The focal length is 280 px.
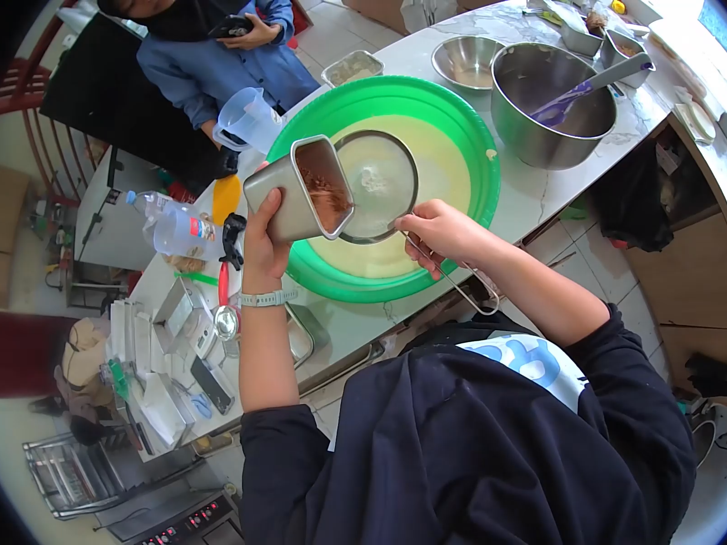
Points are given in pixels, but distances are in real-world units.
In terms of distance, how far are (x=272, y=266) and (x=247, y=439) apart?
0.730ft

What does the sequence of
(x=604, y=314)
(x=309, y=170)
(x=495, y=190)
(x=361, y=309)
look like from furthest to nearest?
(x=361, y=309) → (x=309, y=170) → (x=495, y=190) → (x=604, y=314)

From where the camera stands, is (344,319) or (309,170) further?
(344,319)

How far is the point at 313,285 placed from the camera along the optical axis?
39.6cm

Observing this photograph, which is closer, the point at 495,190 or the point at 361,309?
the point at 495,190

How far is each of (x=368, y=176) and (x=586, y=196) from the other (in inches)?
39.16

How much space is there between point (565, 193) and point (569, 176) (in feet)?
0.125

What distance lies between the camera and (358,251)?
459 millimetres

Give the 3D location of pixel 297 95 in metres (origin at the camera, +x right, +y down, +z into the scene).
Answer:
(-0.196, -0.515, 0.683)

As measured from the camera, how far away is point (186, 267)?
629 millimetres

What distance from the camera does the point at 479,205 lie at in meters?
0.358

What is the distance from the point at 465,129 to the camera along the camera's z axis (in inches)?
14.57

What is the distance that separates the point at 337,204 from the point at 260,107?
0.330m

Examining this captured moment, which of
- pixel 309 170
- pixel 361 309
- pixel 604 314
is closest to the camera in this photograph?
pixel 604 314

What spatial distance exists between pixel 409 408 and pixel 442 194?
0.334m

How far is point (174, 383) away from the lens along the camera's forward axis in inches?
26.28

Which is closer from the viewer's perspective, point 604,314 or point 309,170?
point 604,314

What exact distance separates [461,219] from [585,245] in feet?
3.829

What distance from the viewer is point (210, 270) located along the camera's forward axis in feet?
2.082

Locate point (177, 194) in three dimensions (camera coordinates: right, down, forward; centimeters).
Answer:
(-124.6, -52.7, 152.2)

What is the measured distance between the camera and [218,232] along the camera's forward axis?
1.994ft

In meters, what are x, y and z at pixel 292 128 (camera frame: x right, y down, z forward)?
(-0.129, -0.259, 0.447)

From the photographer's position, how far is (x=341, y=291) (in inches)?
15.00
